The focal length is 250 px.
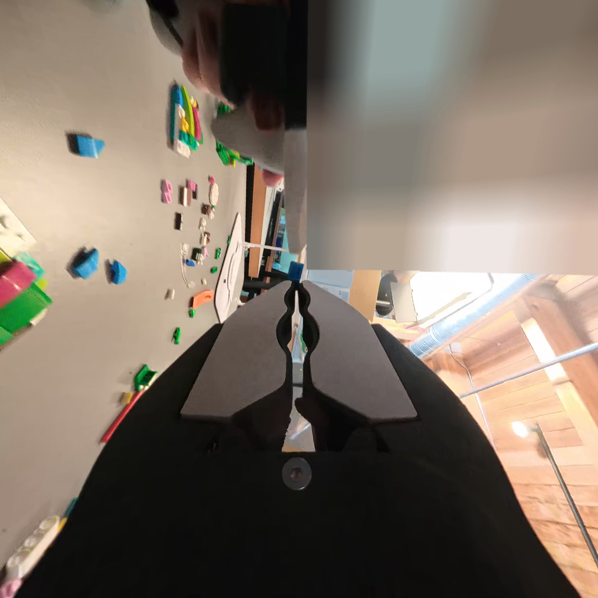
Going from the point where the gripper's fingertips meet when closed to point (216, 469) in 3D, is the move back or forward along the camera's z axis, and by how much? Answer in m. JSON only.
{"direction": "back", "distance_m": 0.094}

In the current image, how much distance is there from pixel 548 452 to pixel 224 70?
3.247 meters

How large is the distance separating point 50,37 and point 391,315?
3.481 metres

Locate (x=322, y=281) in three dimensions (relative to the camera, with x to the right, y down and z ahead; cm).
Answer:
(5.6, -4.1, 58.9)

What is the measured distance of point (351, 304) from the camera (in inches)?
24.63

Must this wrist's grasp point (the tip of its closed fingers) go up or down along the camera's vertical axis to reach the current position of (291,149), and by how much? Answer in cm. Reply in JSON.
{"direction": "up", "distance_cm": 5.3}

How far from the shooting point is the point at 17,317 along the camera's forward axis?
9.0 cm

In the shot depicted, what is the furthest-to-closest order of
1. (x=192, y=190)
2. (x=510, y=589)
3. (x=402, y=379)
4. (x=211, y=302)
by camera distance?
1. (x=211, y=302)
2. (x=192, y=190)
3. (x=402, y=379)
4. (x=510, y=589)

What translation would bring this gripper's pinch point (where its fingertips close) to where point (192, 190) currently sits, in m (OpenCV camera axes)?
(-0.110, -0.104, 0.114)

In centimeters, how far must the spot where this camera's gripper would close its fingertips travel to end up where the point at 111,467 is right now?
10.8

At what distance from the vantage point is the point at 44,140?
10.1cm

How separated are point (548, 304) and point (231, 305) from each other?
9.641 ft

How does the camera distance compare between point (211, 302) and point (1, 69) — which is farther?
point (211, 302)

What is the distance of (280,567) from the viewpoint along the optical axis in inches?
1.54

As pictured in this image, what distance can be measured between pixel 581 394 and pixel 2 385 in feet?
9.193

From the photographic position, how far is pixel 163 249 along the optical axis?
22.1 cm

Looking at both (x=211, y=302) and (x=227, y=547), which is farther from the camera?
(x=211, y=302)

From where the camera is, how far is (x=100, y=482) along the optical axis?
0.052m

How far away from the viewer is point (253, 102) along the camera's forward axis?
0.102m

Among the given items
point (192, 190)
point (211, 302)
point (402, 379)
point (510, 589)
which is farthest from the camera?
point (211, 302)

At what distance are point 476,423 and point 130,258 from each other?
20.5cm

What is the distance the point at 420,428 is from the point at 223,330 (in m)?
0.069

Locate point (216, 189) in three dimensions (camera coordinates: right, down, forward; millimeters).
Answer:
(-111, -147, 338)

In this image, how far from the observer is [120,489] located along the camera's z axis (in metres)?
0.051

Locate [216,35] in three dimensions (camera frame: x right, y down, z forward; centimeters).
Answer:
(-3.5, -11.2, 10.7)

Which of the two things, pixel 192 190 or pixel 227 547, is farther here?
pixel 192 190

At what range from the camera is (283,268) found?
3.459 metres
